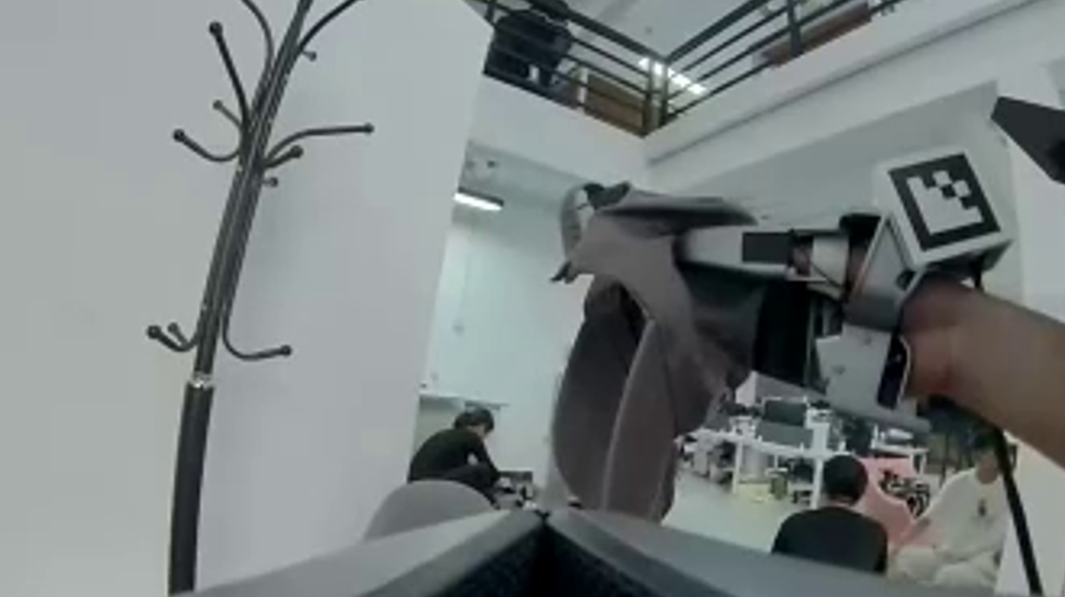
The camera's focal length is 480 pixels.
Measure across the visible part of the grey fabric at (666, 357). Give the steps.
Real size ≈ 12.4 cm
Edges: (576, 348), (746, 365)
Size in the image = √((746 - 576)² + (365 - 348)²) = 171 px
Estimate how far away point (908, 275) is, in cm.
22.7
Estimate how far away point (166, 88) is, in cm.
95.8
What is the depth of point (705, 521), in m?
4.59
